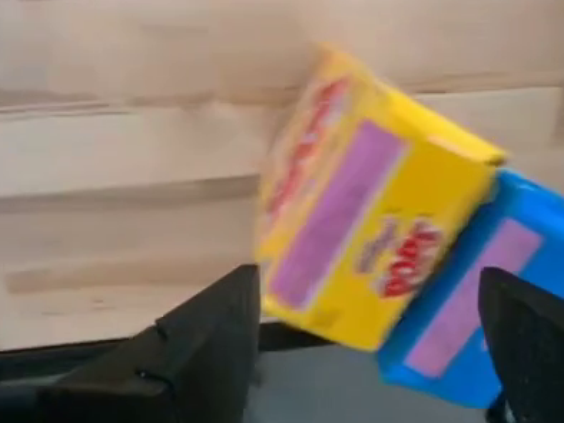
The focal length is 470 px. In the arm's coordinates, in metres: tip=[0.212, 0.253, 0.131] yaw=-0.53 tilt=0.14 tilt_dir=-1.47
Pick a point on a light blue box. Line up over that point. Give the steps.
Light blue box: pixel (550, 254)
Where the gripper would land: (362, 233)
Gap right in the picture ≈ 0.053 m
Gap up in the picture ≈ -0.006 m
Picture right, in the arm's axes = (cos(yaw), sin(yaw)) = (cos(-0.53), sin(-0.53)) = (0.863, -0.506)
Picture up, in the arm's axes = (-sin(yaw), cos(yaw)) = (0.506, 0.863)
Move = gap right × picture right + gap up × picture up = 0.053 × (0.863, -0.506) + (-0.006) × (0.506, 0.863) = (0.043, -0.032) m
Target = tip + move = (0.212, 0.253) + (0.043, -0.032) = (0.255, 0.221) m
Distance to move = √(0.043² + (-0.032)²) = 0.054 m
Lined up before moving (within 0.02 m)? 0.054 ≥ 0.02, so no
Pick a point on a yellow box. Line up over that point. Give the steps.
Yellow box: pixel (365, 222)
Where the gripper would land: (362, 233)
Gap right in the picture ≈ 0.000 m
Gap up in the picture ≈ 0.004 m
Picture right, in the arm's axes = (cos(yaw), sin(yaw)) = (cos(-0.53), sin(-0.53)) = (0.863, -0.506)
Picture up, in the arm's axes = (-sin(yaw), cos(yaw)) = (0.506, 0.863)
Move = gap right × picture right + gap up × picture up = 0.000 × (0.863, -0.506) + 0.004 × (0.506, 0.863) = (0.002, 0.003) m
Target = tip + move = (0.212, 0.253) + (0.002, 0.003) = (0.214, 0.256) m
Distance to move = √(0.002² + 0.003²) = 0.004 m
Lined up before moving (within 0.02 m)? 0.004 < 0.02, so yes
